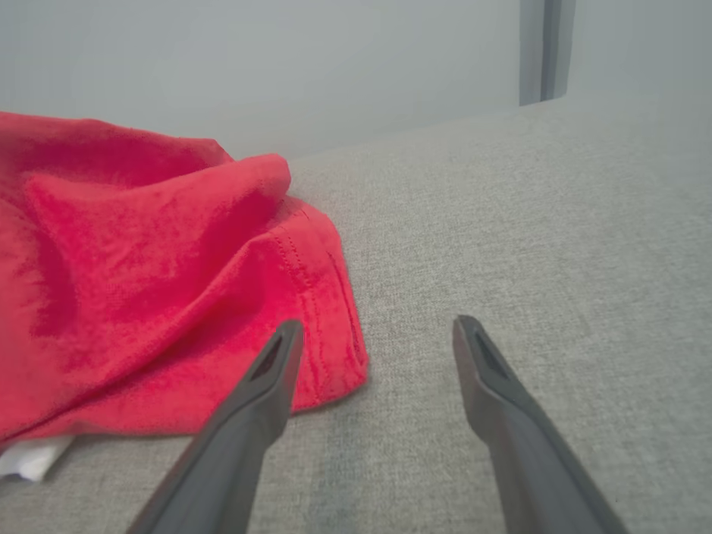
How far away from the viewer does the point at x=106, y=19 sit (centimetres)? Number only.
44.3
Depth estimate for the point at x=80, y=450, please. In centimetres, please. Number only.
13.3
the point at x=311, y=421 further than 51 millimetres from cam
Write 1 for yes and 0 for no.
1
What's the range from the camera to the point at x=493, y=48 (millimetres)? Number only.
469
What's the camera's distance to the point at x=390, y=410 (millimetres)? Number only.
117
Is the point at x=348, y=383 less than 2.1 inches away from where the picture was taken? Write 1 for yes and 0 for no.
0
